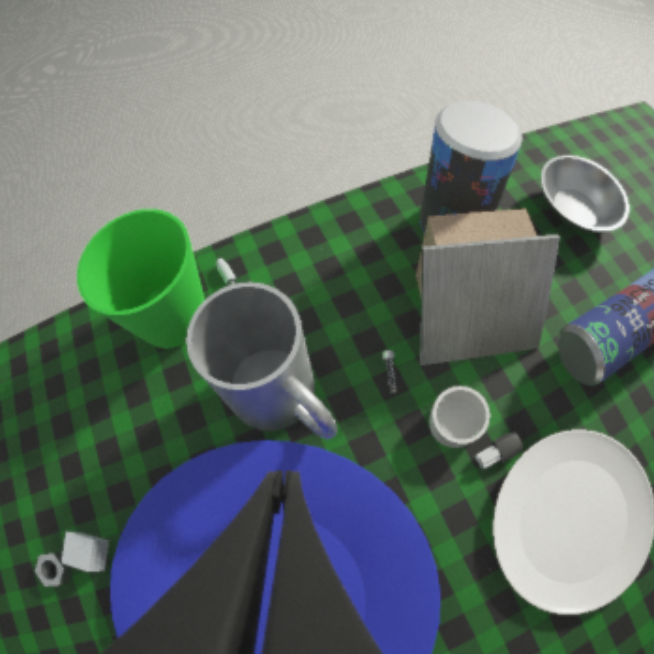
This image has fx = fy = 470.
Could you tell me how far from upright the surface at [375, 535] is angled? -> 79°
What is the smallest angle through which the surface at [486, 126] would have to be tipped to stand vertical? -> 90°
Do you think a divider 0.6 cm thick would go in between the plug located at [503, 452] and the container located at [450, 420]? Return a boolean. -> true
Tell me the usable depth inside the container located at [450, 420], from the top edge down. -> 1.7 cm
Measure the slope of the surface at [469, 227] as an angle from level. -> 0°
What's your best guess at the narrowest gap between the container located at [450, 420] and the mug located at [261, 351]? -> 7.2 cm
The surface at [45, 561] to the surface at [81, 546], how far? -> 4.8 cm
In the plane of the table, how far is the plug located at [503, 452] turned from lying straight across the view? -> 23°
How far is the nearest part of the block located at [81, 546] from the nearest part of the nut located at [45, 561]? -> 0.8 cm
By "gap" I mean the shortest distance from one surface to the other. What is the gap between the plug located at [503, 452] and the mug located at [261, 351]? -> 10.8 cm
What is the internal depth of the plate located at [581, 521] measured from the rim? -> 0.8 cm
